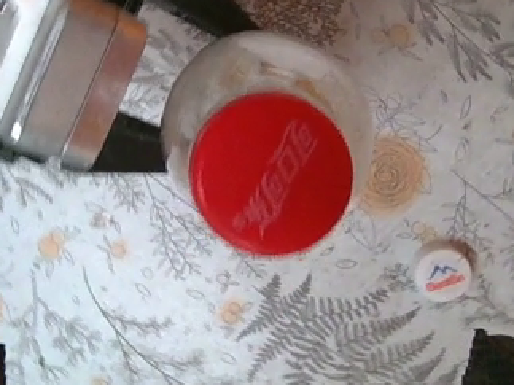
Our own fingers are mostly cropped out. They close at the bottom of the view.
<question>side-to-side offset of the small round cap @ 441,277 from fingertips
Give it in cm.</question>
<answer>11.9 cm right</answer>
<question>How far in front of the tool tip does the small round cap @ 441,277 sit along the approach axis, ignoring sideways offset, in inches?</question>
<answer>Roughly 8.3 in</answer>
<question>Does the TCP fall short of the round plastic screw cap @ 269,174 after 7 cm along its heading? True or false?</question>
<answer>False</answer>
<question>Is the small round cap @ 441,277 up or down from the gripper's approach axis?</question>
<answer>Down</answer>
